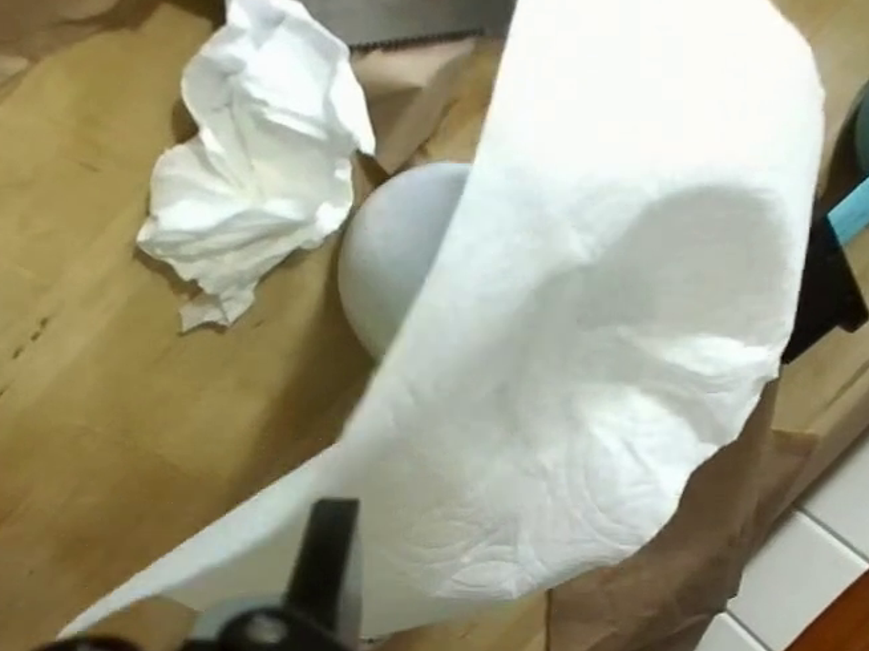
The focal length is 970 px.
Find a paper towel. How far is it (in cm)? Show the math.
Location: (253, 194)
Edges: (212, 322), (309, 14)
Span in pixels = √((309 - 212)² + (322 - 14)²) = 323 px
Physical span ≈ 10.4 cm
Distance from the camera = focal length × physical span / span in pixels = 970 × 10.4 / 323 = 31.2 cm
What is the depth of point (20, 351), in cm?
31.6
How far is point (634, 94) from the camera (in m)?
0.26
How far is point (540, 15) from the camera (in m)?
0.25
